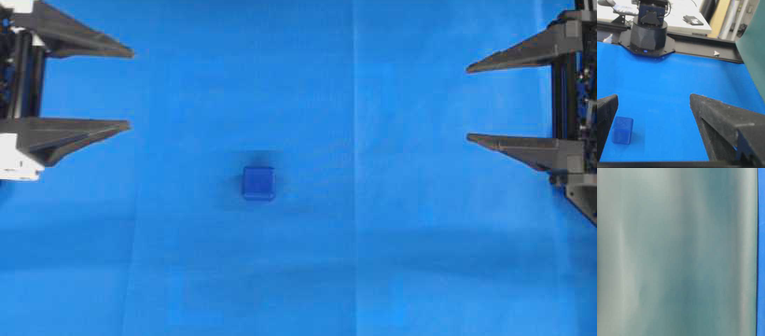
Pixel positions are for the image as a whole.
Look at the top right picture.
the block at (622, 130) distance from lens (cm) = 43.9
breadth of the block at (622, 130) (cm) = 3.6
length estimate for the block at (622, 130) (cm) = 5.6
